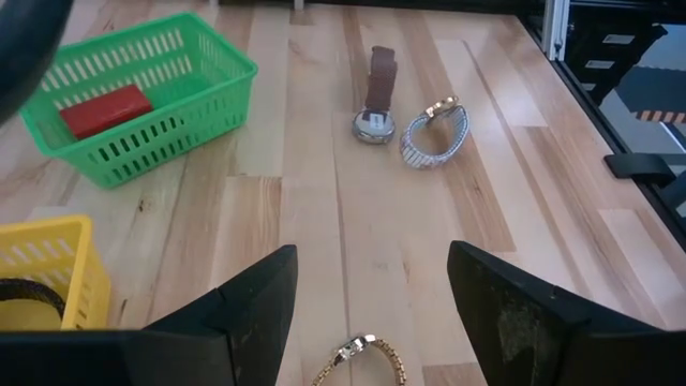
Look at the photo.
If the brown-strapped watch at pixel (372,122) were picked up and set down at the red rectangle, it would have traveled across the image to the left.
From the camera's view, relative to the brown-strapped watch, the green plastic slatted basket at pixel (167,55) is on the left.
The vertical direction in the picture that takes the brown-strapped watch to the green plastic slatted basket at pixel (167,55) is up.
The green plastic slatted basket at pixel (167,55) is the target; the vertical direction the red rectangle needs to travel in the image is up.
